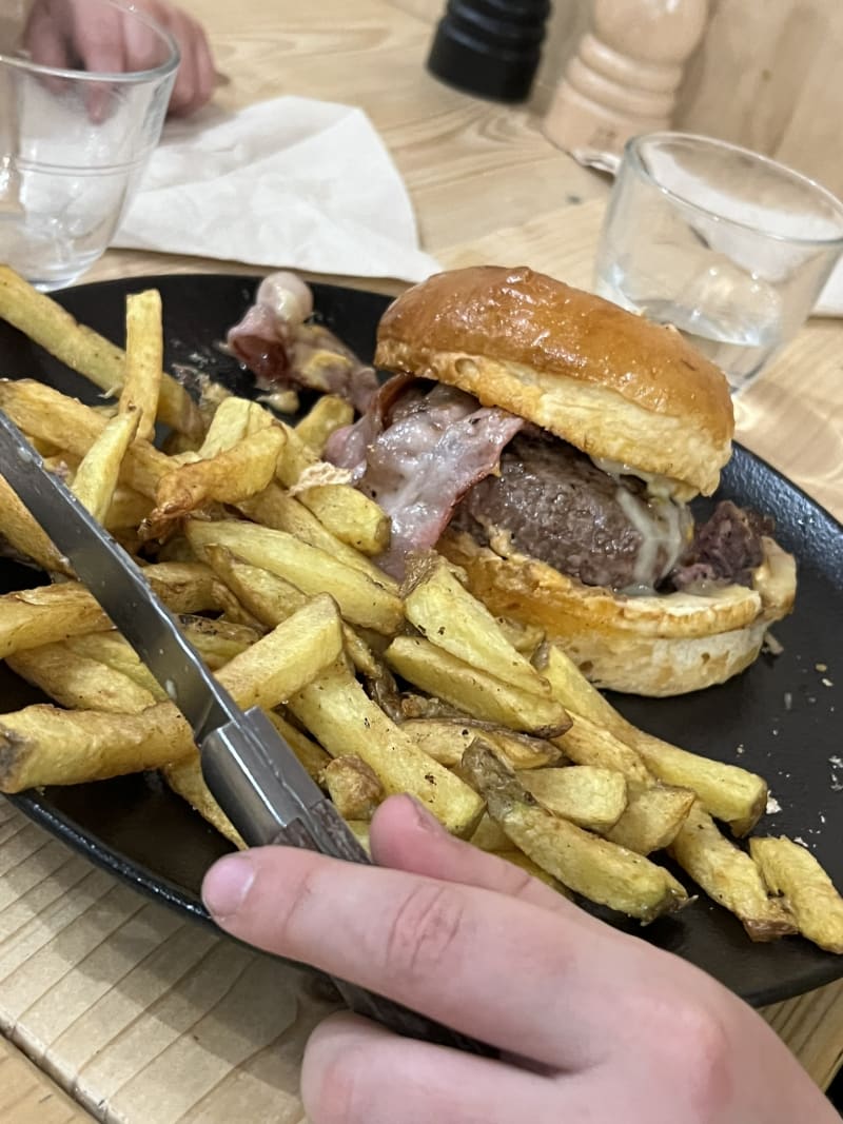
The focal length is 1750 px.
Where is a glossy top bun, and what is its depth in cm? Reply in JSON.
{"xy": [568, 370], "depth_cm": 46.0}
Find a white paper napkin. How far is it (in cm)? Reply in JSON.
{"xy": [280, 194], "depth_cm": 64.3}
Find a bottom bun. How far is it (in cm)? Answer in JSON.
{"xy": [633, 623], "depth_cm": 46.5}
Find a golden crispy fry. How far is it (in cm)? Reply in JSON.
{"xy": [657, 753], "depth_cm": 41.4}
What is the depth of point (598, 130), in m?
0.82
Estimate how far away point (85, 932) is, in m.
0.37
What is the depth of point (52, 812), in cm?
35.4
